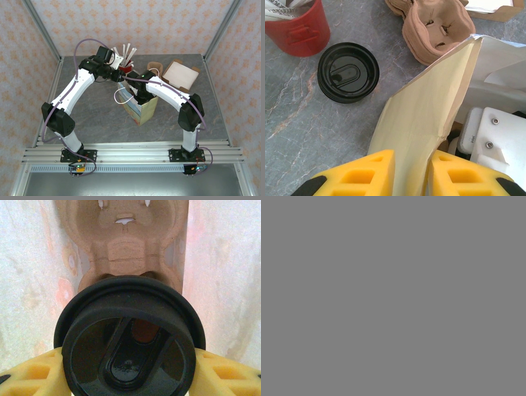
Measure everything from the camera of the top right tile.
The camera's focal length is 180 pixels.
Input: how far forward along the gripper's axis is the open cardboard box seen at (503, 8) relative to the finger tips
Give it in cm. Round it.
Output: 37 centimeters
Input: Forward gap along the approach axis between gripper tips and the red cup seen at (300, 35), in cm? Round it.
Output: 18 centimeters
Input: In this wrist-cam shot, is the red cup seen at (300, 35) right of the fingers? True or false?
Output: false
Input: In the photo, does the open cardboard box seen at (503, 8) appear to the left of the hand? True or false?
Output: false
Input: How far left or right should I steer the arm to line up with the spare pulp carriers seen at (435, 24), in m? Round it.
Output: 0.05 meters to the right
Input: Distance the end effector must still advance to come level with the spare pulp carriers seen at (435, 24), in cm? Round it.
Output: 29 centimeters
